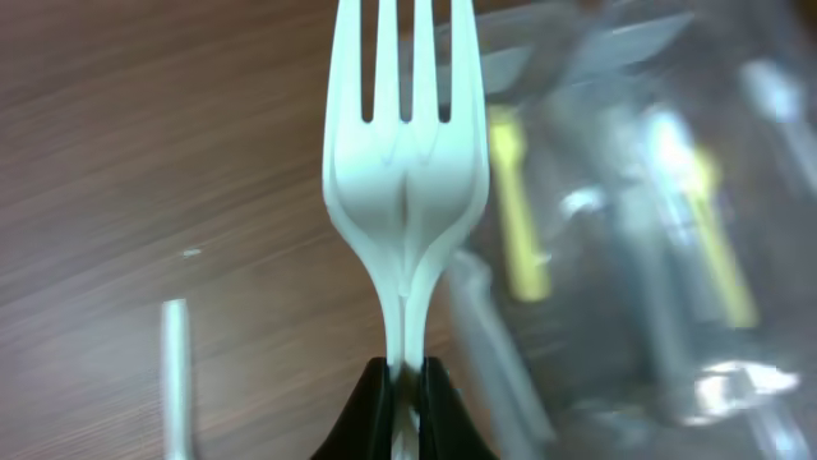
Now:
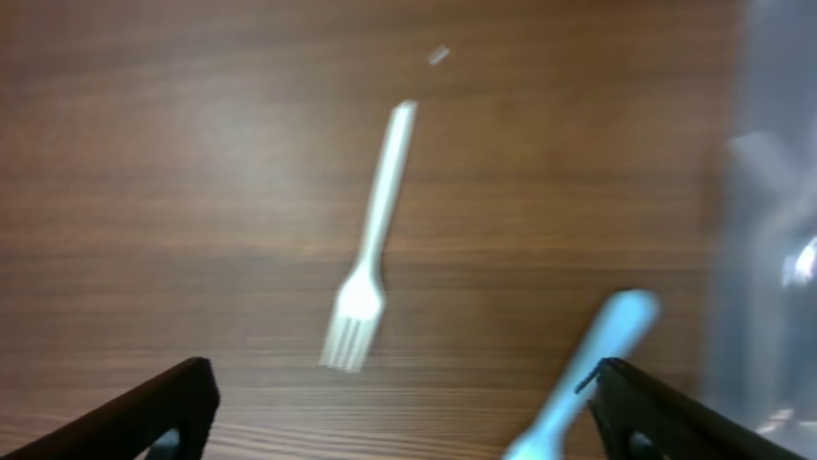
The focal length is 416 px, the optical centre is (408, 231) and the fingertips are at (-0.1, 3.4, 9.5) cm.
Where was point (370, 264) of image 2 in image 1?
[182, 452]
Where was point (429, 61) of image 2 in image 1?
[184, 254]
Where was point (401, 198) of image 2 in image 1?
[196, 379]
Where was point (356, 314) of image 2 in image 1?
out of view
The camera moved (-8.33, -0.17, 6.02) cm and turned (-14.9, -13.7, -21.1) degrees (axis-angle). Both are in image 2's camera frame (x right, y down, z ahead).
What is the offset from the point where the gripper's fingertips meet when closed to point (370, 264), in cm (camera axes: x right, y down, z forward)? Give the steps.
Same point in image 1: (182, 452)
Lens distortion: small
Corrected for the turn = (182, 452) rotated by (14.9, 13.7, 21.1) degrees = (273, 254)
Disparity in x = 273 − 370 = -97 px
Pixels from centre = 273 − 408 = -135 px
Depth = (focal length × move right − pixels from centre × move ahead) / disparity = (416 × (-8.33) − (-135) × 6.02) / (-97) = (-3465.28 − (-812.7)) / (-97) = -2652.58 / (-97) = 27.3 cm
Right of the camera = (x − centre x) × depth / focal length = (370 − 408) × 27.3 / 416 = -2.5 cm
Down from the camera = (y − centre y) × depth / focal length = (264 − 231) × 27.3 / 416 = 2.2 cm
From the fingertips = (right, down, depth) − fingertips = (-2.5, 2.2, 27.3) − (-0.1, 3.4, 9.5) = (-2.4, -1.2, 17.8) cm
Between the fingers? no
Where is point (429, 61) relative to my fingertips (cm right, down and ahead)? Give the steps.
Same point in image 1: (184, 254)
Lens distortion: small
Corrected for the turn = (184, 254) rotated by (14.9, 13.7, 21.1) degrees = (317, 88)
Disparity in x = 317 − 429 = -112 px
Pixels from centre = 317 − 408 = -91 px
Depth = (focal length × move right − pixels from centre × move ahead) / disparity = (416 × (-8.33) − (-91) × 6.02) / (-112) = (-3465.28 − (-547.82)) / (-112) = -2917.46 / (-112) = 26.0 cm
Right of the camera = (x − centre x) × depth / focal length = (429 − 408) × 26.0 / 416 = 1.3 cm
Down from the camera = (y − centre y) × depth / focal length = (61 − 231) × 26.0 / 416 = -10.6 cm
From the fingertips = (right, down, depth) − fingertips = (1.3, -10.6, 26.0) − (-0.1, 3.4, 9.5) = (1.4, -14.0, 16.5) cm
Between the fingers? no
